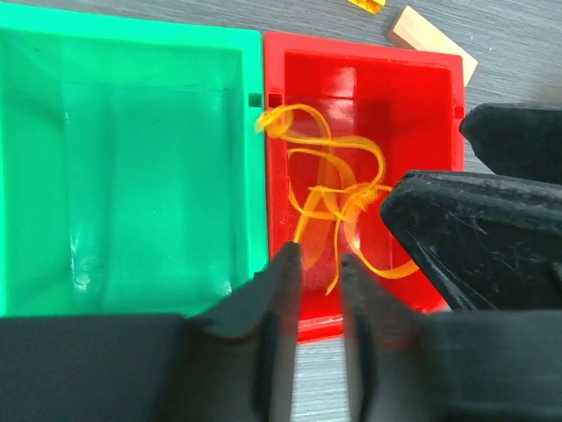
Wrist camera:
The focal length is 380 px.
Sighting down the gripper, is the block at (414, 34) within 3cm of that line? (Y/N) N
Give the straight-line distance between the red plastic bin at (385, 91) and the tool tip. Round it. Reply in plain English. 15cm, roughly.
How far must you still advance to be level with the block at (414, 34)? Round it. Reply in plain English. 21cm from the fingertips.
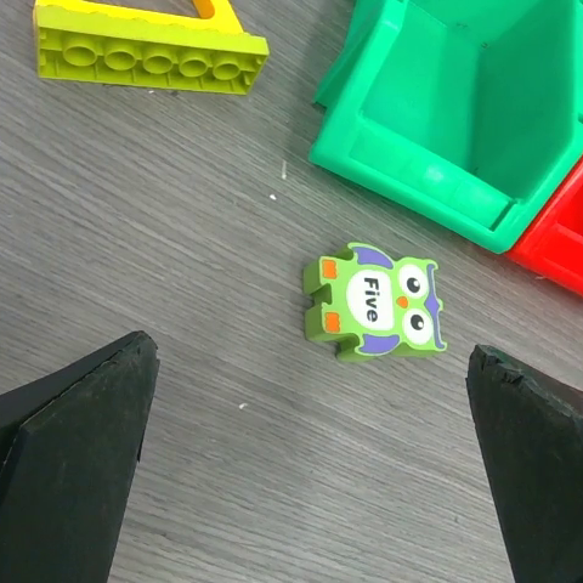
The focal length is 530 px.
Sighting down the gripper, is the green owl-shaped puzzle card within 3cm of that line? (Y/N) N
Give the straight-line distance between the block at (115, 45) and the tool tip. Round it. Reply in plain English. 16cm, roughly.
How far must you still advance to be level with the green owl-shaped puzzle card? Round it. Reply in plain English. 7cm from the fingertips.
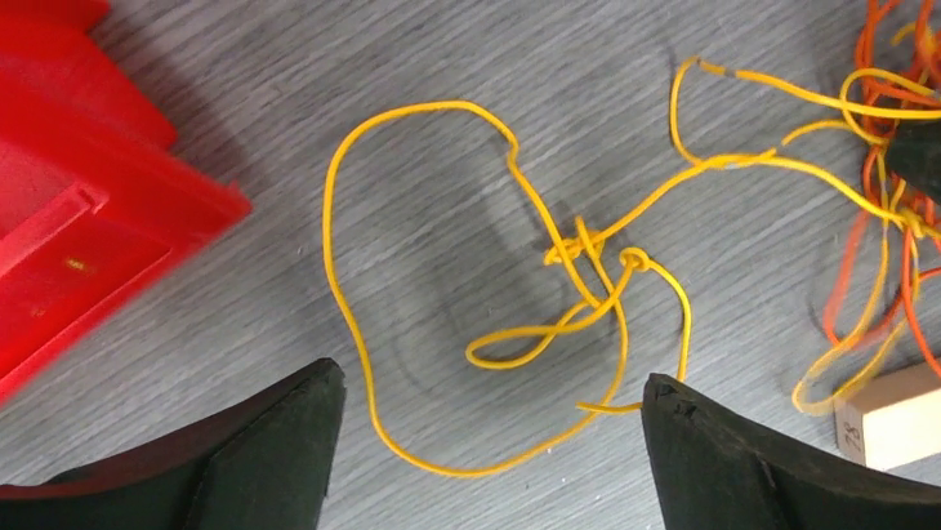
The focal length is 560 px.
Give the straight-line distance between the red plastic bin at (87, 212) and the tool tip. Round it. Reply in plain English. 9cm, roughly.
